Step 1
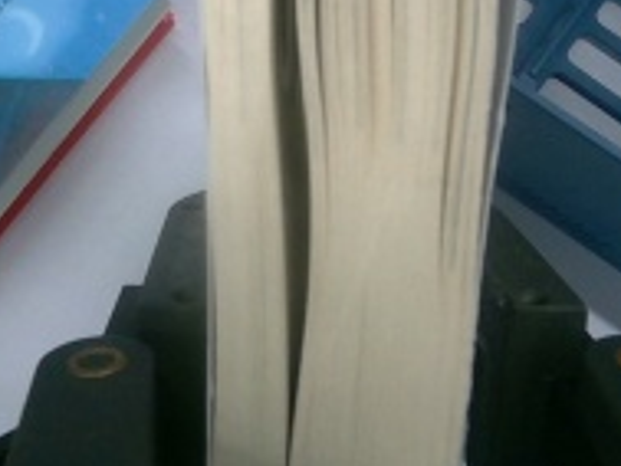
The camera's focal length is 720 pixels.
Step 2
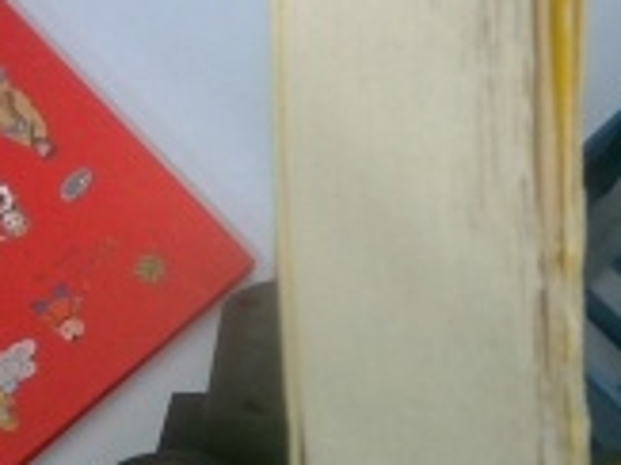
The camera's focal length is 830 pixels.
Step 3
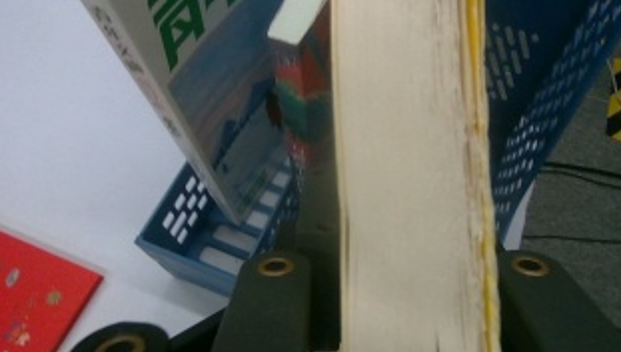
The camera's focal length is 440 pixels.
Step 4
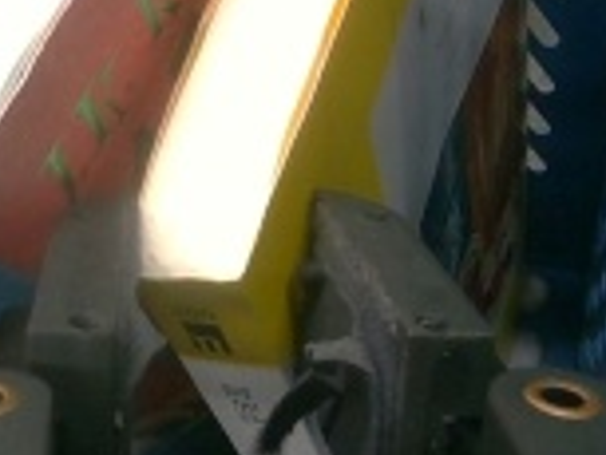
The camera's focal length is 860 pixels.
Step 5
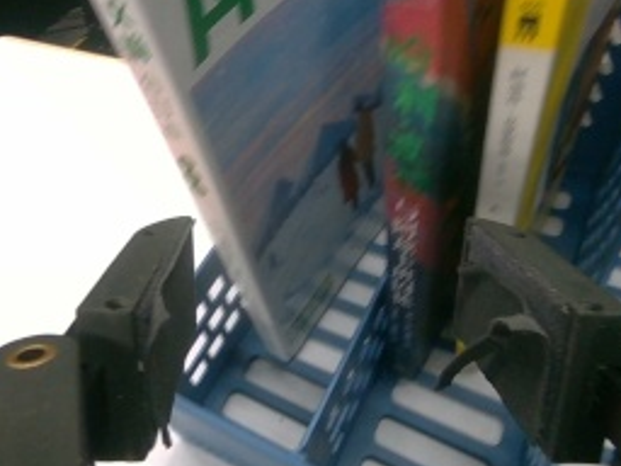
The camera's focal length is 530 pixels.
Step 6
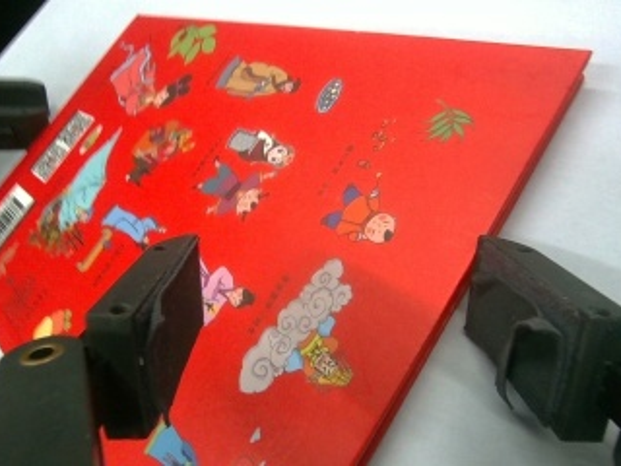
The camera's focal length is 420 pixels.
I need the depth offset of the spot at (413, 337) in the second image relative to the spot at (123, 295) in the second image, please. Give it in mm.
Approximately -240 mm.
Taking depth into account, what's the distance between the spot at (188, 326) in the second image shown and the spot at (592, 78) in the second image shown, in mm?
Approximately 205 mm.
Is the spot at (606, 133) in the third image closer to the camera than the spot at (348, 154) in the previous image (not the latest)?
No.
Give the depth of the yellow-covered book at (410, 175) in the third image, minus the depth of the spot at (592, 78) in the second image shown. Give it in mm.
-299 mm.
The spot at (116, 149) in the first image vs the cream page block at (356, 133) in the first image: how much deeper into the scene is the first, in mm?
Approximately 255 mm.
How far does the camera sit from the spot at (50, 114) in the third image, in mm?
Approximately 488 mm.
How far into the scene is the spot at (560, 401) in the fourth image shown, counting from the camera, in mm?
Approximately 78 mm.
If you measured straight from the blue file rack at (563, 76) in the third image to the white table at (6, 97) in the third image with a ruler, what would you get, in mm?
Approximately 556 mm.
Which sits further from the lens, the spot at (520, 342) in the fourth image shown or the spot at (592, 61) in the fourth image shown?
The spot at (520, 342) in the fourth image shown.
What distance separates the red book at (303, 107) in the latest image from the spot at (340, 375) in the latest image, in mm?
Approximately 93 mm.
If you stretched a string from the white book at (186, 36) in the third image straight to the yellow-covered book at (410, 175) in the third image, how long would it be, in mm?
Approximately 222 mm.
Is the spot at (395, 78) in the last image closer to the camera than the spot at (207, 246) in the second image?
Yes.
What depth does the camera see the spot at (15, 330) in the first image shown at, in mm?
Approximately 312 mm.
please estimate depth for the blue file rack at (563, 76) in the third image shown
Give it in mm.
Approximately 286 mm.
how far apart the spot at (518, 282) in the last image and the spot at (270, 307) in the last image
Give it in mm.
Approximately 68 mm.
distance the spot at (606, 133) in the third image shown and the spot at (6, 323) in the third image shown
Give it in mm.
Approximately 1352 mm.
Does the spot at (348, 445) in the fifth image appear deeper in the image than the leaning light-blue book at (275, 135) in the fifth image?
Yes.
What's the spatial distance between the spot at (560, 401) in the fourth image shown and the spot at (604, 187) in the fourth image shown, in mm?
Approximately 216 mm.
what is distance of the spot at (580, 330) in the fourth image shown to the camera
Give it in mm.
Approximately 314 mm.
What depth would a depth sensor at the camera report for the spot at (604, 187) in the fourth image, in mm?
Approximately 281 mm.
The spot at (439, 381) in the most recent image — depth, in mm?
Approximately 104 mm.
